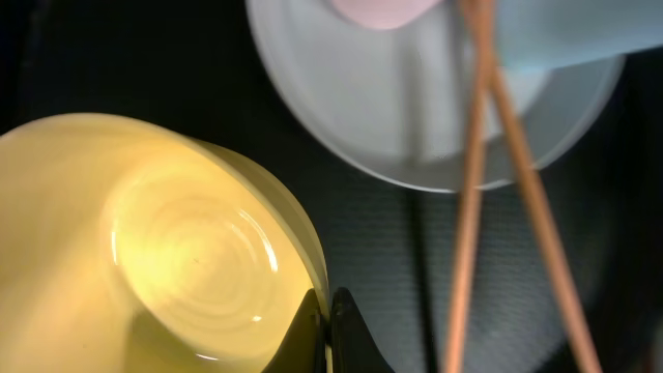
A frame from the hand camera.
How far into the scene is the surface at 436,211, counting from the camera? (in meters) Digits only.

0.182

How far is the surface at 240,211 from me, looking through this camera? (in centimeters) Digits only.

13.5

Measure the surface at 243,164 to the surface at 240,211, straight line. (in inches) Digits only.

1.0

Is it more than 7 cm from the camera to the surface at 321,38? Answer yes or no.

yes

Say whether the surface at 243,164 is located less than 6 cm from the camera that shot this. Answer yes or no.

no

